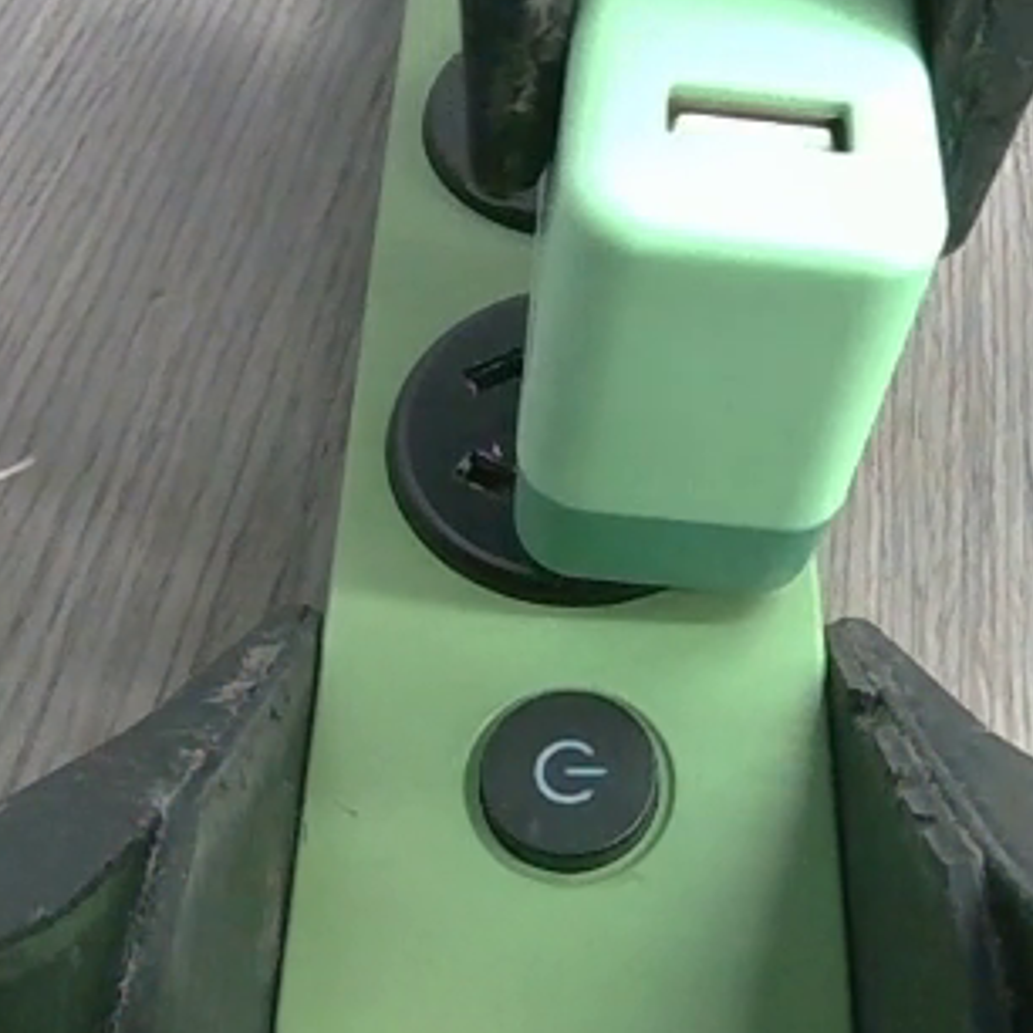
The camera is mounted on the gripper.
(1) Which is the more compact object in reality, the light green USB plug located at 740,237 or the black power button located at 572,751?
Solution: the black power button
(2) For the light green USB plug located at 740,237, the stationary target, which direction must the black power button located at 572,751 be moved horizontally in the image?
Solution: right
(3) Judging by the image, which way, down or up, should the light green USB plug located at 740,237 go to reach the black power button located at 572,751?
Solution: down
